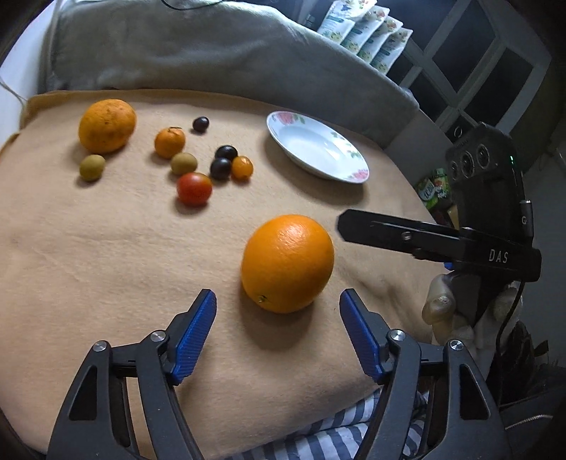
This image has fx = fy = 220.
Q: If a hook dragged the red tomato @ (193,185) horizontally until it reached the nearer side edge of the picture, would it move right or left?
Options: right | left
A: left
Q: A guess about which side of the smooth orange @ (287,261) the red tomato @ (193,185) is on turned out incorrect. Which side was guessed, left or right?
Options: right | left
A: right
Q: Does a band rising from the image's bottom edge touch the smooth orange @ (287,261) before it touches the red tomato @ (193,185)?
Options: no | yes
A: yes
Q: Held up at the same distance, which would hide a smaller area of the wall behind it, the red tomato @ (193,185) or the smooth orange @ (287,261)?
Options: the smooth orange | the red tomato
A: the red tomato
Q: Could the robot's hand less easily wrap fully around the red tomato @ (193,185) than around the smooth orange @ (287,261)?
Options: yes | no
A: no
